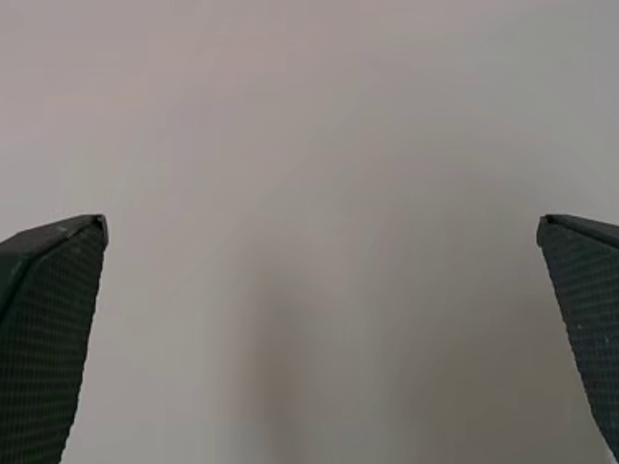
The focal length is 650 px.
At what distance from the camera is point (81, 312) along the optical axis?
87 millimetres

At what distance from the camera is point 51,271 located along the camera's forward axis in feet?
0.249

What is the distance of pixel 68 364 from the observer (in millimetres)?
81

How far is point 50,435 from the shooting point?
0.075m

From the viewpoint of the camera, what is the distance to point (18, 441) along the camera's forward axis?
0.067 metres
